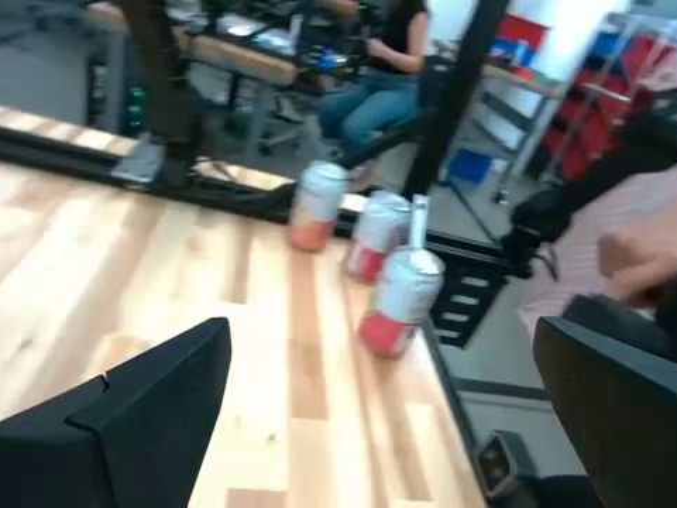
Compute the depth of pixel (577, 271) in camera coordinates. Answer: Its depth is about 2.21 m.
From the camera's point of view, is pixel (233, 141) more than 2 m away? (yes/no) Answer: Yes
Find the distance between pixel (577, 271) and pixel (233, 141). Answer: Somewhere around 1.90 m.
